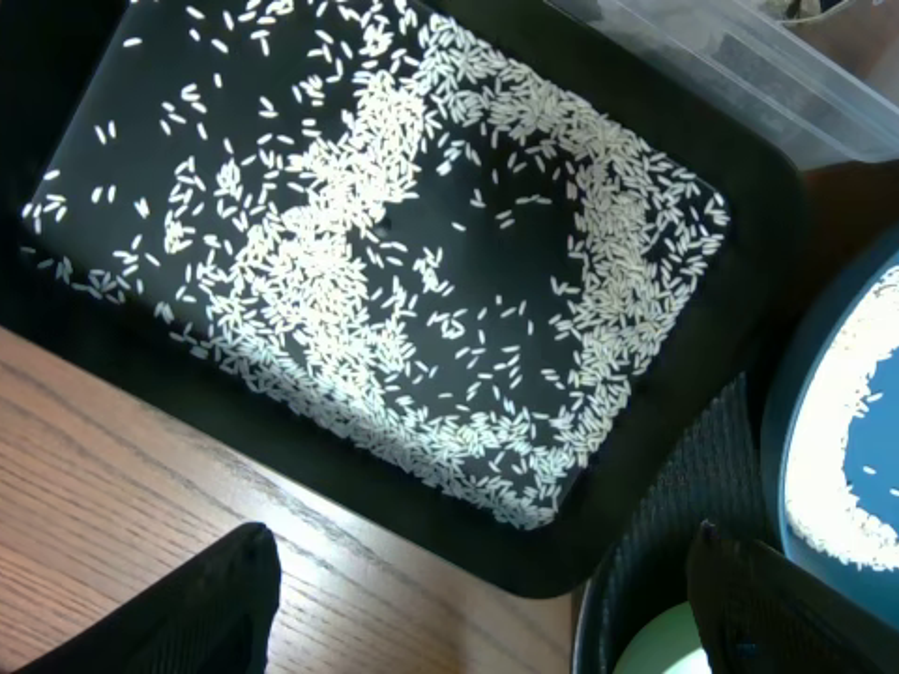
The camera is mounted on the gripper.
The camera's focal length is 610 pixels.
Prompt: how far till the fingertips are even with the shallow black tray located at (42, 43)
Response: That'd be 0.166 m.

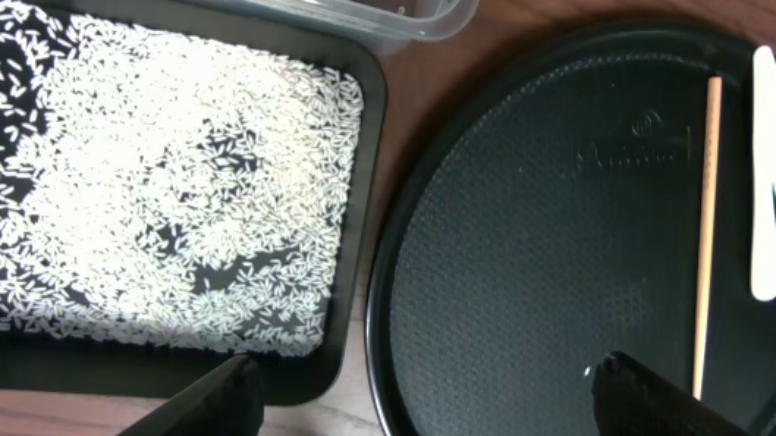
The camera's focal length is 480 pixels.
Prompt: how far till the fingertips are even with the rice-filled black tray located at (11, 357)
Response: That'd be 0.110 m.

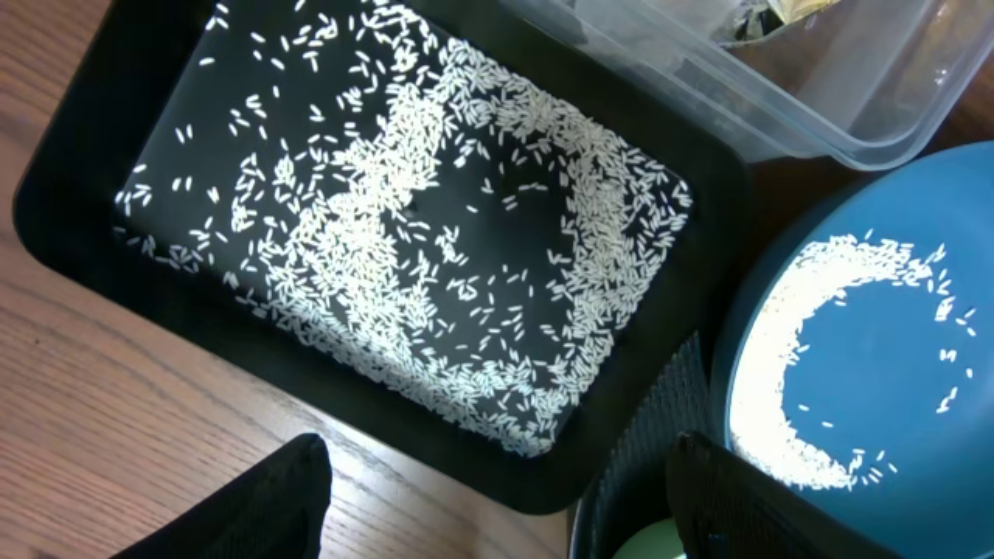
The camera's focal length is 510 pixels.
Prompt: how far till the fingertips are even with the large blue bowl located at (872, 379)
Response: That'd be 0.146 m.

